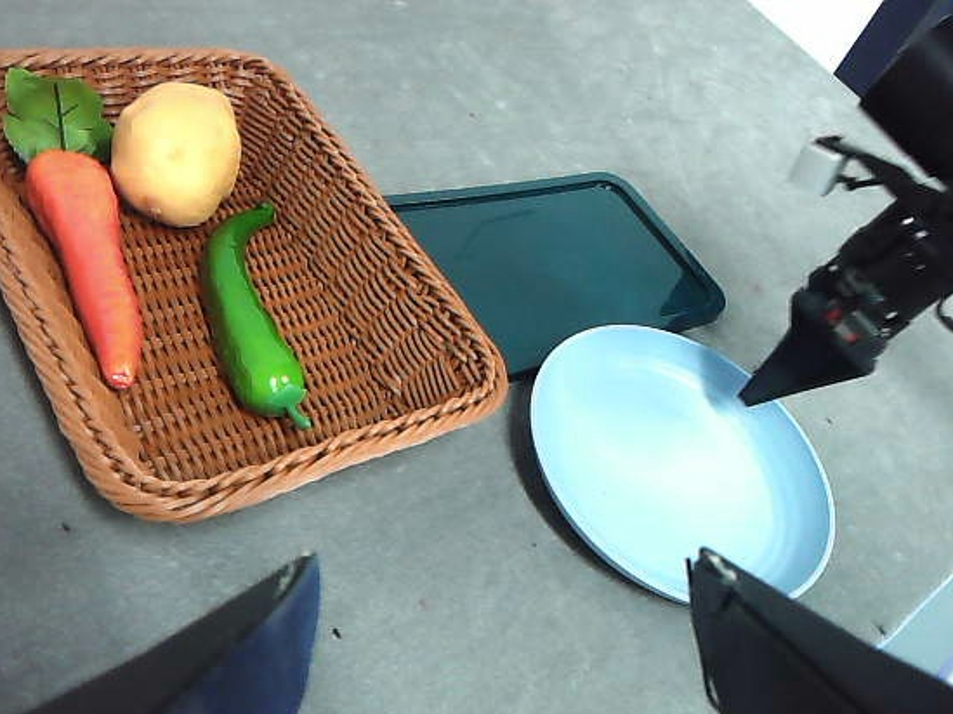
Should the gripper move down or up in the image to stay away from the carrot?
down
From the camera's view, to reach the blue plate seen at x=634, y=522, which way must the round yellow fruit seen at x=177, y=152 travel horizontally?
right
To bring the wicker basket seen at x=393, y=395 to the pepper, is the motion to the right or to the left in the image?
left
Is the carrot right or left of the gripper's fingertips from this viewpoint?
left
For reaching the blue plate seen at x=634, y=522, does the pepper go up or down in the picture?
down
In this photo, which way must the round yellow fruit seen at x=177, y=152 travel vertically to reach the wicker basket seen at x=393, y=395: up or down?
down
